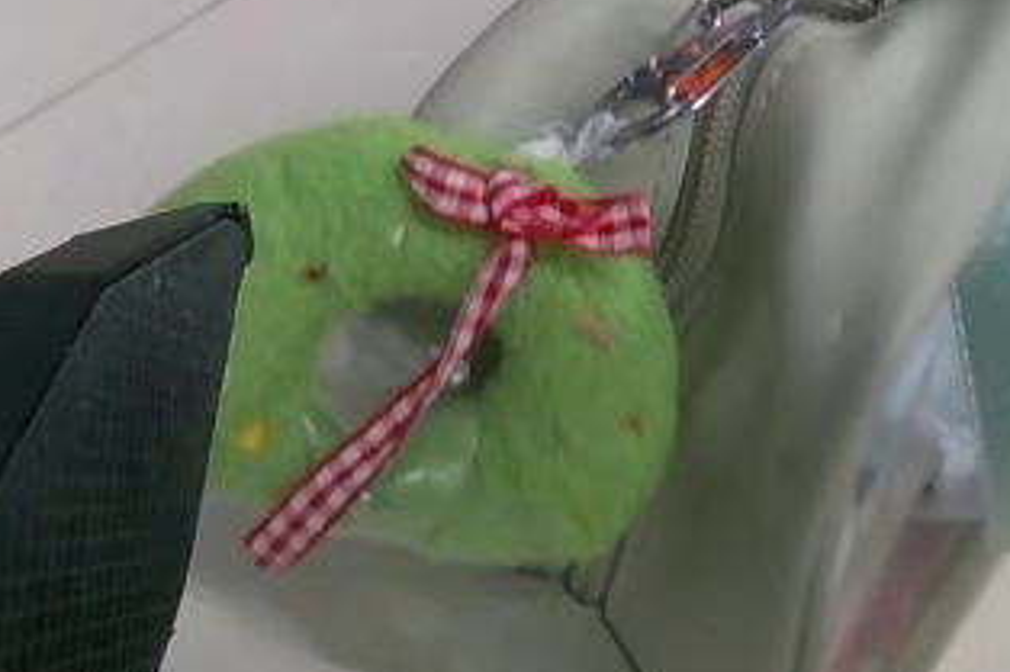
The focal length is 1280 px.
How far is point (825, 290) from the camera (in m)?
0.15
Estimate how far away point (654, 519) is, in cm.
17.5
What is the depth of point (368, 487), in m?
0.16
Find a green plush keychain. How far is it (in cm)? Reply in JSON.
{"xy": [451, 371], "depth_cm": 15.5}
